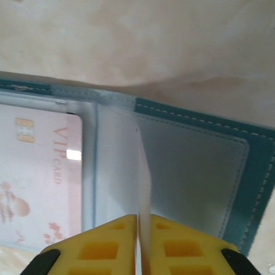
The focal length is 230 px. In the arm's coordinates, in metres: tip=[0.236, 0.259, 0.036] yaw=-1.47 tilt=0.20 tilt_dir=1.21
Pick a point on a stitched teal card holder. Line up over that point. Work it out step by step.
Stitched teal card holder: at (263, 172)
Where the gripper would land: (148, 194)
Error right in the image ≈ 0.052 m
Error up in the image ≈ 0.016 m
Image right, in the arm's axes = (cos(yaw), sin(yaw)) = (cos(-1.47), sin(-1.47)) = (0.101, -0.995)
Image up, in the arm's axes = (-sin(yaw), cos(yaw)) = (0.995, 0.101)
Move = error right * image right + error up * image up = 0.052 * (0.101, -0.995) + 0.016 * (0.995, 0.101) = (0.021, -0.050) m
Target = tip + move = (0.236, 0.259) + (0.021, -0.050) = (0.257, 0.209) m
Distance to move = sqrt(0.021^2 + (-0.050)^2) = 0.054 m
Lined up before the move (within 0.02 m)? 0.054 >= 0.02, so no
